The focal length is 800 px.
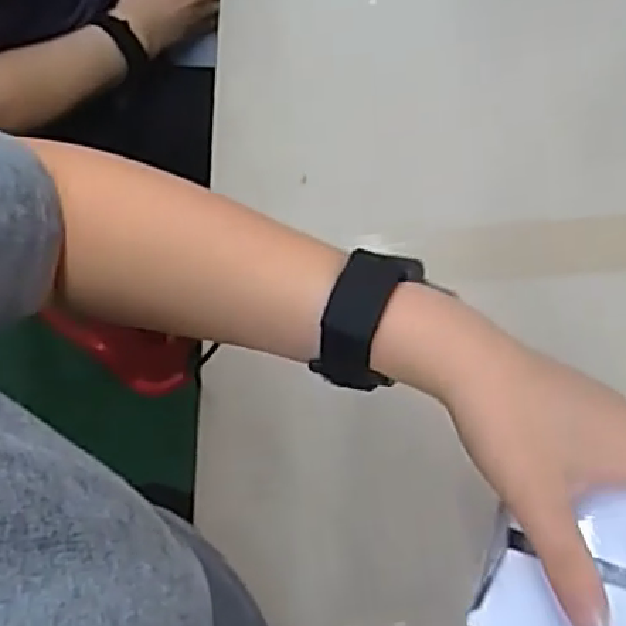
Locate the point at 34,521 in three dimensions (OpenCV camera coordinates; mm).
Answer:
(-67, 50, 206)

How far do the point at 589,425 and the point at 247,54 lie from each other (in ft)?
1.537

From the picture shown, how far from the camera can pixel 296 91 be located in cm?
64.6

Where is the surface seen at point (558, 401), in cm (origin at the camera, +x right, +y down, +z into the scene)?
(9.7, 3.5, 30.7)

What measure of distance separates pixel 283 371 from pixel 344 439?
57 millimetres

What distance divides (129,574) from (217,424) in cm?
29.0

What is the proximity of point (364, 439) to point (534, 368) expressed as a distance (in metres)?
0.204

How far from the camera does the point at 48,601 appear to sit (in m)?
0.202

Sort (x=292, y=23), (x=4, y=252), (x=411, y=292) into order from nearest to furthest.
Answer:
(x=4, y=252) → (x=411, y=292) → (x=292, y=23)

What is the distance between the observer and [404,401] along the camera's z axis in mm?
502

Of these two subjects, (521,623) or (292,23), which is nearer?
(521,623)

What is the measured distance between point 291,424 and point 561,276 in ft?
0.691

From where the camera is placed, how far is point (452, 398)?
0.299m

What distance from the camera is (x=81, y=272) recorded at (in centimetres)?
32.1

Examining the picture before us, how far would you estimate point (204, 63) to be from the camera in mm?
833

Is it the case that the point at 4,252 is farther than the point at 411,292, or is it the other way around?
the point at 411,292

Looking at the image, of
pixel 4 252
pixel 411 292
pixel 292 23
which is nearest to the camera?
pixel 4 252

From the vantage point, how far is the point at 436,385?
0.990 feet

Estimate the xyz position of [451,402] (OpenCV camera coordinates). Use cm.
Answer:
(5.2, 3.4, 29.9)

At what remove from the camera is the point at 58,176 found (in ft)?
1.072

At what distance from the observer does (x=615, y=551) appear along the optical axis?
0.296 meters

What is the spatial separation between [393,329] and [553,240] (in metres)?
0.282
